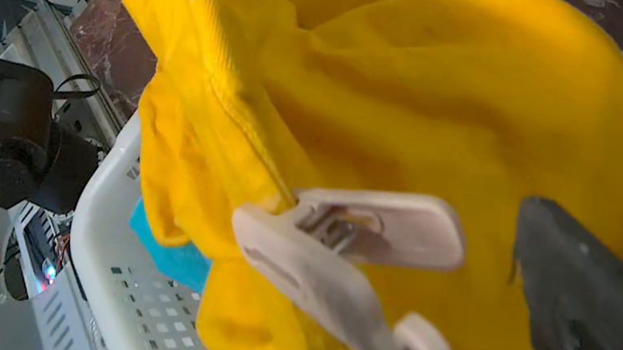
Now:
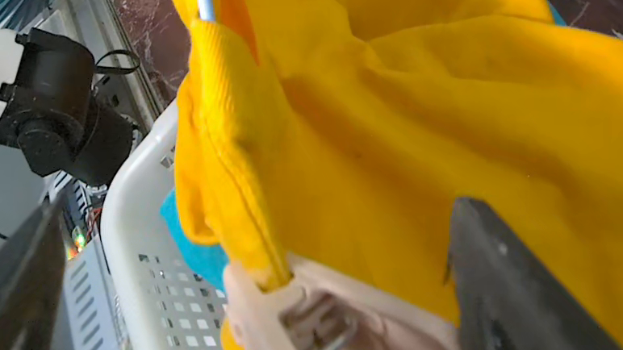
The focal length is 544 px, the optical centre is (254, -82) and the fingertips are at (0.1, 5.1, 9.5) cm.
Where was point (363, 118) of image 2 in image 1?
[314, 101]
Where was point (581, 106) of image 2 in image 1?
[507, 56]
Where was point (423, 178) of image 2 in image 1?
[375, 148]
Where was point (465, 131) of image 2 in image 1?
[408, 96]
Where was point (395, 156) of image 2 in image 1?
[346, 123]
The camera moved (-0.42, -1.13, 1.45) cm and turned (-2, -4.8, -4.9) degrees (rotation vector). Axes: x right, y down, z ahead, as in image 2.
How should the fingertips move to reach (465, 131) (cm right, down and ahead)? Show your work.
Match in image 1: (408, 96)
Lens distortion: small
Corrected for the turn = (408, 96) rotated by (2, 4.8, 4.9) degrees = (441, 94)
Disparity in y = 94 - 131 = -37 px
Pixels from centre = 94 - (-82) = 176 px
Depth = (focal length × move down - pixels from centre × move ahead) / disparity = (544 × (-1.13) - 176 × 1.45) / (-37) = (-614.72 - 255.2) / (-37) = -869.92 / (-37) = 23.5 cm
Right of the camera ≈ 9.1 cm
Down from the camera ≈ 8.6 cm
Offset = (right, down, depth) - fingertips = (9.1, 8.6, 23.5) - (0.1, 5.1, 9.5) = (9.0, 3.5, 14.0) cm
Between the fingers? no
